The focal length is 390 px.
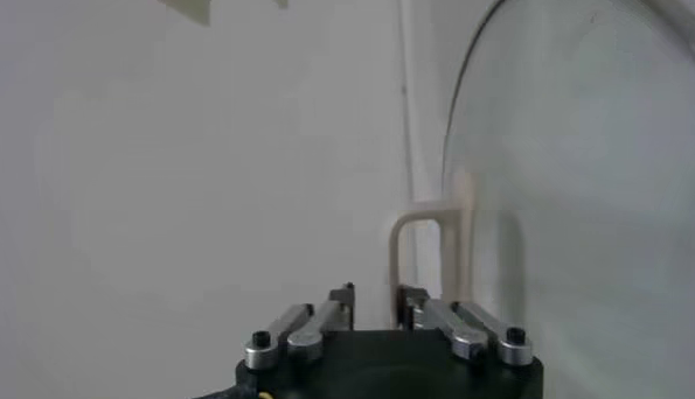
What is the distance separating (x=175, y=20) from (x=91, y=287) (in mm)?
410

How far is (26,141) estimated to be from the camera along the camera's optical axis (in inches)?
21.63

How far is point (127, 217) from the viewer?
565 millimetres

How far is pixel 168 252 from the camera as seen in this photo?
0.573 metres

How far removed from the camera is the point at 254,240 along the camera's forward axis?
1.871 ft

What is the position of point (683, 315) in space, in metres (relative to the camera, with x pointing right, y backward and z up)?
(0.096, -0.105, -0.033)

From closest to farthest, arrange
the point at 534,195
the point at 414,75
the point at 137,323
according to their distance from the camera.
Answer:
the point at 534,195 → the point at 414,75 → the point at 137,323

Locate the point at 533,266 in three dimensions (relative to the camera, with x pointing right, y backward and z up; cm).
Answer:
(9.4, -19.0, -3.4)

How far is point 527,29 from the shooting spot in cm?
17.5

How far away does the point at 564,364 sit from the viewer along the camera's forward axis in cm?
17.0

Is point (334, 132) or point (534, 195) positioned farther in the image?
point (334, 132)

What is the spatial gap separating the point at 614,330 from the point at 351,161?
439mm

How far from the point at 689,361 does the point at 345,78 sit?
0.491m

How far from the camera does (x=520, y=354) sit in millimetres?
147

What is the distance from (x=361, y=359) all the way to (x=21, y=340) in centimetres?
69.1

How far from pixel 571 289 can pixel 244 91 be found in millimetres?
487

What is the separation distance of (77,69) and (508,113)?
0.578 metres

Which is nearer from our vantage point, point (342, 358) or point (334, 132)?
point (342, 358)

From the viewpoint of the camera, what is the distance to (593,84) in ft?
0.440

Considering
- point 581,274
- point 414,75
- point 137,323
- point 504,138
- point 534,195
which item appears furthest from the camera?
point 137,323

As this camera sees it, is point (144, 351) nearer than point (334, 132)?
No

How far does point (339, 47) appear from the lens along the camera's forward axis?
0.530m

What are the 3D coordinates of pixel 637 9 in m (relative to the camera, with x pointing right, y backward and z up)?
(0.087, -0.113, 0.057)
